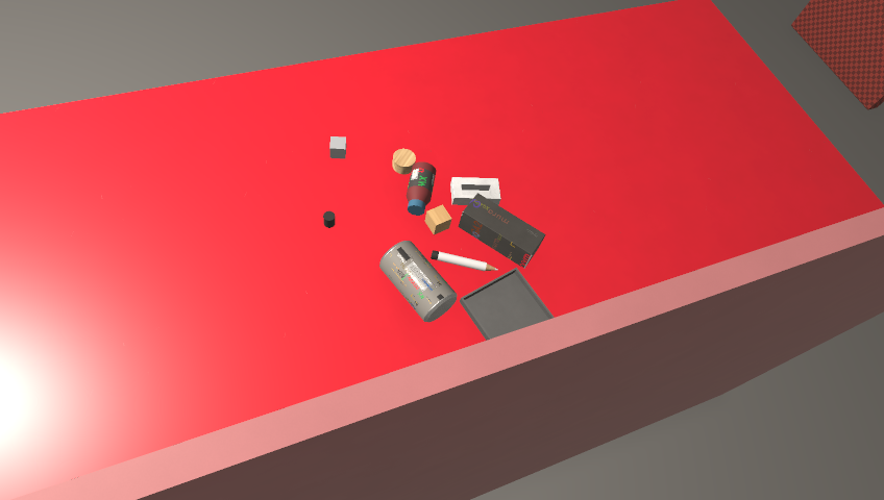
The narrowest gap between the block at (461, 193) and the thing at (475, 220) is 0.7 cm.
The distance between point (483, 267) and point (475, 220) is 7.9 cm.
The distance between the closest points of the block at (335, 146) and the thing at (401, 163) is 8.5 cm.
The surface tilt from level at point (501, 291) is 0°.
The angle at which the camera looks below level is 60°.
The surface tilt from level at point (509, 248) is 89°.
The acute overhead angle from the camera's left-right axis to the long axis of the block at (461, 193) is 4°.
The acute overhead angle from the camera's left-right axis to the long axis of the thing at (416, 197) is 82°.
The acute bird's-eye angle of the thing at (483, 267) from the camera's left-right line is 11°.
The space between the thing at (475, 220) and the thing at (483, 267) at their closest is 3.3 cm.
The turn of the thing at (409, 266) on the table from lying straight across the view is 51°.
